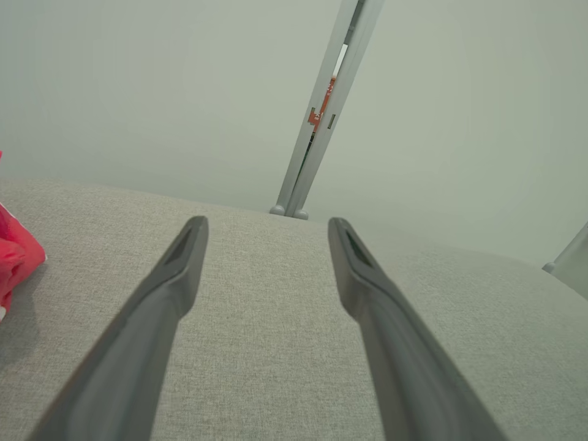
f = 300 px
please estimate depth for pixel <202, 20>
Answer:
approx. 538 millimetres
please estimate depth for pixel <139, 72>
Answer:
approx. 559 millimetres
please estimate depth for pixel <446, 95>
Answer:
approx. 722 millimetres
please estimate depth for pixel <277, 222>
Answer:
approx. 464 millimetres
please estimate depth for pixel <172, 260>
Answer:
approx. 84 millimetres
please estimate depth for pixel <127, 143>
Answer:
approx. 624 millimetres
